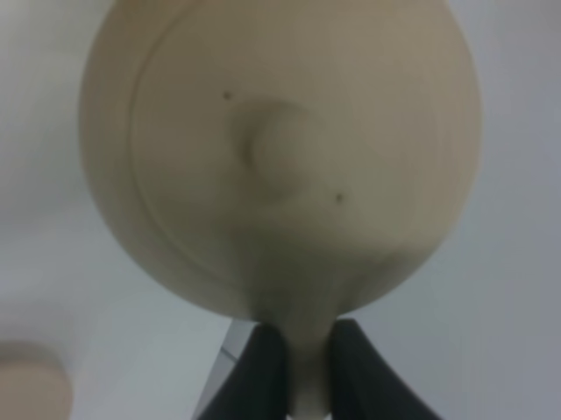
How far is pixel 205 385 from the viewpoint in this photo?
40.7cm

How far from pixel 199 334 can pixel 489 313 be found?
0.197 meters

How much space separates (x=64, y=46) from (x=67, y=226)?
0.068 meters

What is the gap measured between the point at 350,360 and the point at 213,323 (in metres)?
0.270

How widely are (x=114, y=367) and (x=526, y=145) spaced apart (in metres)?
0.278

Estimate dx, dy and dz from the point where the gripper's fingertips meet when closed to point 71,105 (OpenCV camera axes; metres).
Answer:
(-0.069, -0.063, 0.050)

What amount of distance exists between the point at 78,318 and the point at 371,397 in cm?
18.1

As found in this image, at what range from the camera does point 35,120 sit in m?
0.162

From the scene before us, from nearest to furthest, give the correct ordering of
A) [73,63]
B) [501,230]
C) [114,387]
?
1. [73,63]
2. [114,387]
3. [501,230]

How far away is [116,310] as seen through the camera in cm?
25.3

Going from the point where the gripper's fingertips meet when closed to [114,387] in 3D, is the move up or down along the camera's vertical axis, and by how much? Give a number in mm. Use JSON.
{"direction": "down", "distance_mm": 65}

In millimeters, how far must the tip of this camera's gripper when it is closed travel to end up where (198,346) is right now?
250

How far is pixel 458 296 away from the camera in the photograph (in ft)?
1.229

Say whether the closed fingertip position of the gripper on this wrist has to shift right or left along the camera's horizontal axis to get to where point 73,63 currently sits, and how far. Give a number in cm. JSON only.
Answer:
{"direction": "left", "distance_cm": 6.6}

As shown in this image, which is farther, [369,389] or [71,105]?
[71,105]

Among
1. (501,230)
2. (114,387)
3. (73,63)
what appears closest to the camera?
(73,63)

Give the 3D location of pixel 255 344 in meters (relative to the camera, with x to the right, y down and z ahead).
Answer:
(-0.005, 0.026, 0.104)

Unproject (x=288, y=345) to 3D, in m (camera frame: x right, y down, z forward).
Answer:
(0.001, 0.027, 0.107)

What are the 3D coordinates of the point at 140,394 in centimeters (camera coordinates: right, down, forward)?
(-8.4, 10.9, 32.0)

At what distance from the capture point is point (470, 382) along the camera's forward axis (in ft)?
1.262

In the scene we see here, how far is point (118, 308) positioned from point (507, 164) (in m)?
0.253

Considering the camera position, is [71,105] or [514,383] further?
[514,383]

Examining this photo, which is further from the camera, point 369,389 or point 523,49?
point 523,49

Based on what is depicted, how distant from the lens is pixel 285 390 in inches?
4.04

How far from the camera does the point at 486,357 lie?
1.231 ft

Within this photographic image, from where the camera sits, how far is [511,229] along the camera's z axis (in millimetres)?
353

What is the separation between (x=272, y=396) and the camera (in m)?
0.087
